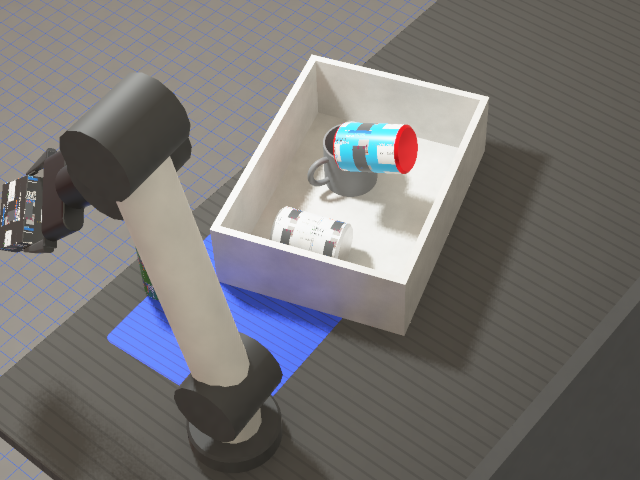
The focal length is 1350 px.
**Measure the box at 21,213 to the can at 312,233, straight line. (in metres) Roughly is fine. Number only.**
0.5

**Quick one: depth of the box at 21,213? (in metres) Roughly is fine. Number only.**
1.8

**Point 380,65 from point 411,282, distance? (in metres) Roughly is fine. Number only.**
0.6

**Find out if the can at 312,233 is farther than 0.92 metres from the camera
True or false?**
true

**For point 218,183 and point 380,65, which is farther from the camera?**
point 218,183

**What's the camera's distance to point 16,357? (in metres) Roughly is fine. Number only.**
3.0

